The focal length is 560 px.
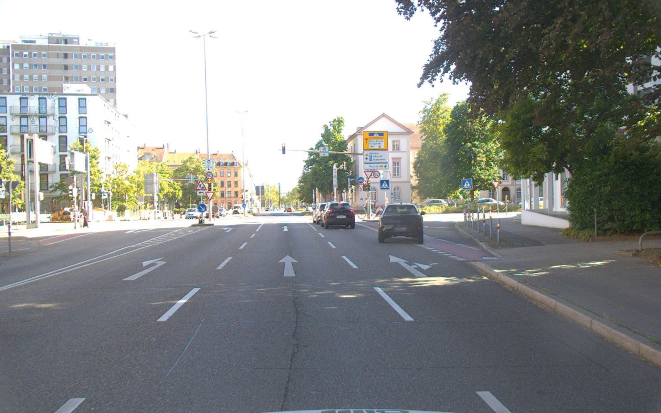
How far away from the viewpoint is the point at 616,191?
728 inches

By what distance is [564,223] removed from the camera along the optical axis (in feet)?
83.4

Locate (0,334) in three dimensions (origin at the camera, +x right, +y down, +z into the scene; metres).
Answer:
(-4.07, 1.52, 6.75)

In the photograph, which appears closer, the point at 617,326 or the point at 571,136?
the point at 617,326

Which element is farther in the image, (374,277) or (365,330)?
(374,277)

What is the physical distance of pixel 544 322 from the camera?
7339 millimetres

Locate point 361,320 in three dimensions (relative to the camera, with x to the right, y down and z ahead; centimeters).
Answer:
(34, 151, 747)

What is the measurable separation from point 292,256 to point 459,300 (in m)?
7.86

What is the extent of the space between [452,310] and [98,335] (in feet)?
15.9

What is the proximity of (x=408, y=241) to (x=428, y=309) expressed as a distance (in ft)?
46.4

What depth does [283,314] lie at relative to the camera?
25.3ft

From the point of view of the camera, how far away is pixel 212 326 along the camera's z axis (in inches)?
276

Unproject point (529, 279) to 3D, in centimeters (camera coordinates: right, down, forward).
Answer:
(366, 138, 1052)

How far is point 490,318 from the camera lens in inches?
300

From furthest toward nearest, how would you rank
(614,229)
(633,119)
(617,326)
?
(614,229)
(633,119)
(617,326)

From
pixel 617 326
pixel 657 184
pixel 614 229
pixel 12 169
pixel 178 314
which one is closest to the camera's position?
pixel 617 326

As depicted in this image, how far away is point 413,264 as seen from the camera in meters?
14.4

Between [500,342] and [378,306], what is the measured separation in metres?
2.51

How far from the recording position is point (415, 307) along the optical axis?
8.43 m

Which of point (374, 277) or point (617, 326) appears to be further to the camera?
point (374, 277)

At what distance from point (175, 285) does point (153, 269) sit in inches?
124

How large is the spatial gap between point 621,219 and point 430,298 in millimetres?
14308

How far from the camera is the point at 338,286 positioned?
10433 mm
